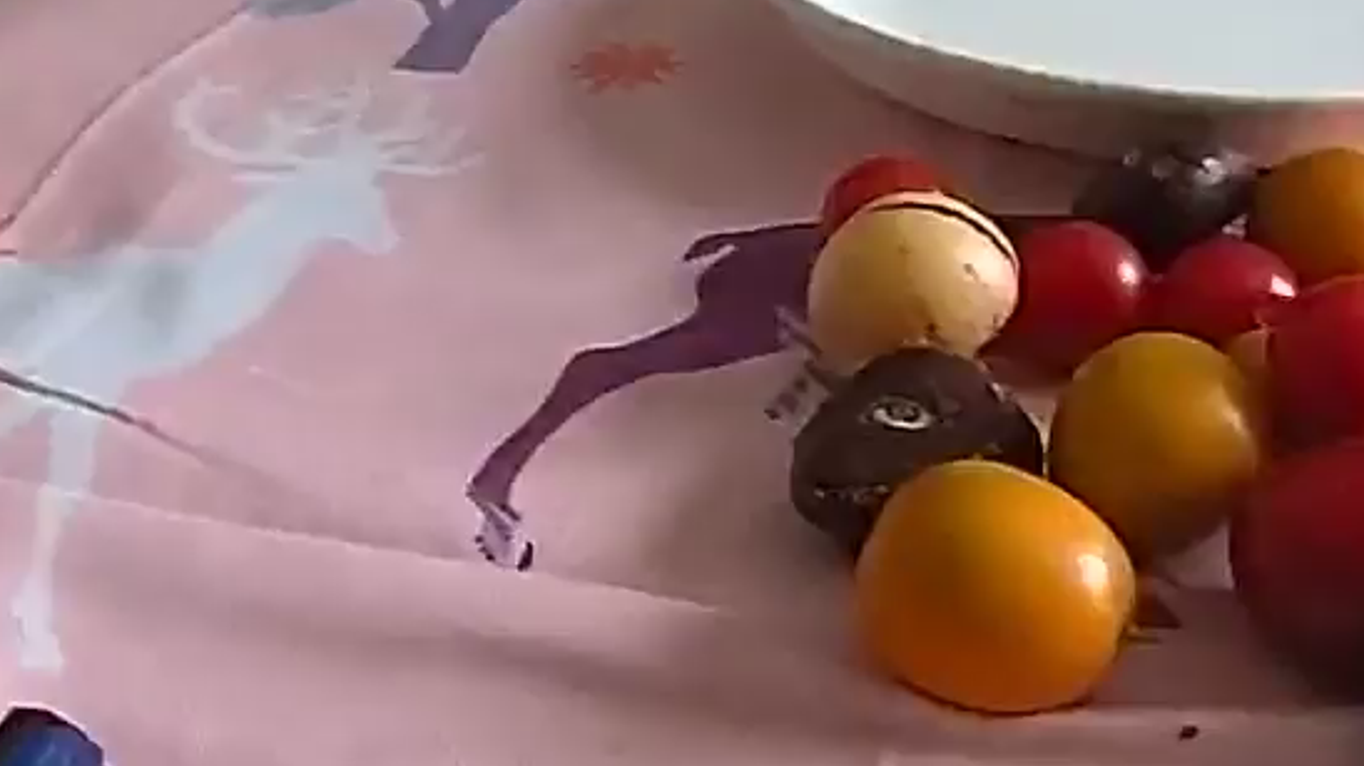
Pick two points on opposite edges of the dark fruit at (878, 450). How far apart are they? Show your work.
Physical size ≈ 4.0 cm
Edges: (789, 490), (1003, 395)
Size in the image = √((1003 − 789)² + (490 − 395)²) = 234 px
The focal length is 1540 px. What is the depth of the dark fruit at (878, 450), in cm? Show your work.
Distance = focal length × physical size ÷ size in the image = 1540 × 4.0 ÷ 234 = 26.3 cm
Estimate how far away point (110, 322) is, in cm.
33.8
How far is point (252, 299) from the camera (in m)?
0.345
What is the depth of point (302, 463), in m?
0.289
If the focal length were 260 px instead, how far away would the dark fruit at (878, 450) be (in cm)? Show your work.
Distance = focal length × physical size ÷ size in the image = 260 × 4.0 ÷ 234 = 4.4 cm
